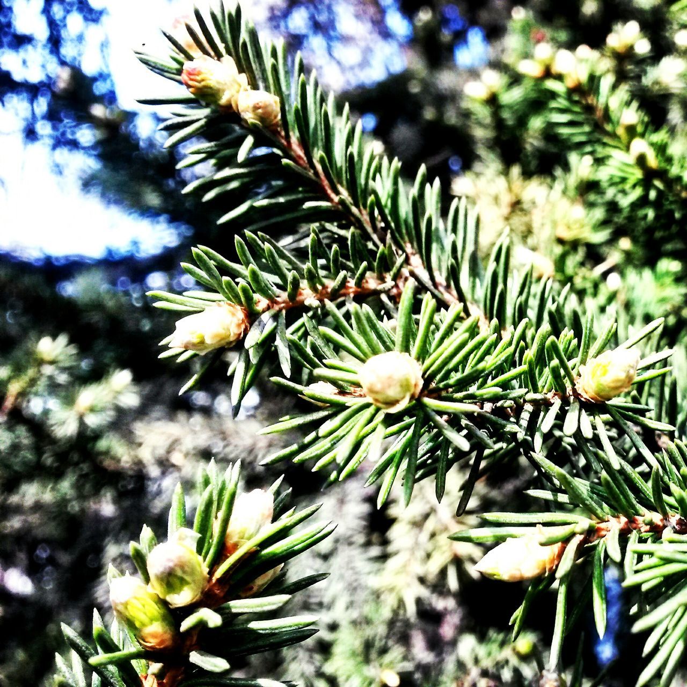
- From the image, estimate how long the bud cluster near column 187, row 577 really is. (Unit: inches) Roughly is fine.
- 1in.
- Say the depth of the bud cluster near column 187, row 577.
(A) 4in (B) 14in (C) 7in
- (A) 4in
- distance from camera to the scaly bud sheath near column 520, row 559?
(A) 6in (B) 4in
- (B) 4in
